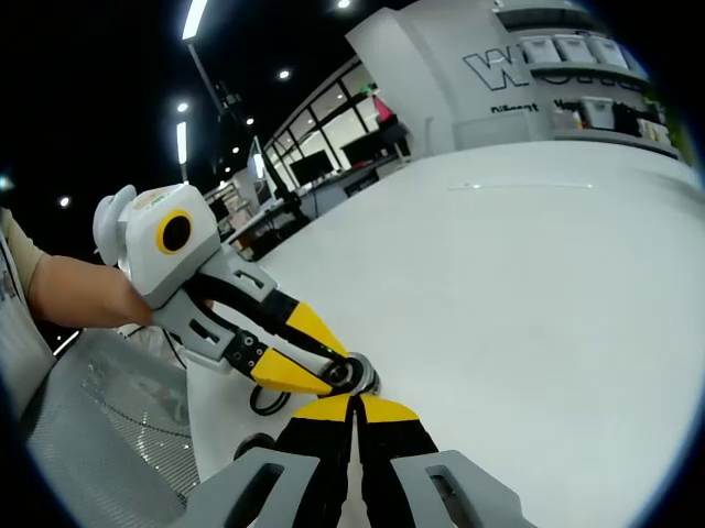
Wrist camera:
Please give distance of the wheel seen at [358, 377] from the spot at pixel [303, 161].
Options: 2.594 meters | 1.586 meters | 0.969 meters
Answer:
2.594 meters
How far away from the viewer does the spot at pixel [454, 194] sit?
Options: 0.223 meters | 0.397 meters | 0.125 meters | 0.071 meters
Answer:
0.397 meters
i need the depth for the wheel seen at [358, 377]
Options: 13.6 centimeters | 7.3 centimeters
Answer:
13.6 centimeters
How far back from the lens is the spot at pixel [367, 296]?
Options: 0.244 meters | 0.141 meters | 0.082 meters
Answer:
0.244 meters
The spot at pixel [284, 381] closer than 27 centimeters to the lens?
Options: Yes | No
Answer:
Yes
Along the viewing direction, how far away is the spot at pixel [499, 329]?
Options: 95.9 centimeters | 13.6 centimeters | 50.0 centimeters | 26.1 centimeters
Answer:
13.6 centimeters
